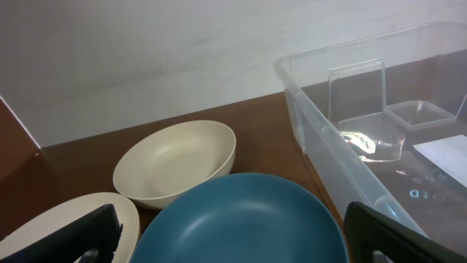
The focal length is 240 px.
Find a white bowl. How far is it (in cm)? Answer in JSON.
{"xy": [184, 155], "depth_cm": 45.1}
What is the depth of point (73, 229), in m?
0.071
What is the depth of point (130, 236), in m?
0.290
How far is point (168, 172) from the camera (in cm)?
42.0
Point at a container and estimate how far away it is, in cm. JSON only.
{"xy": [375, 88], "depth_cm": 41.3}
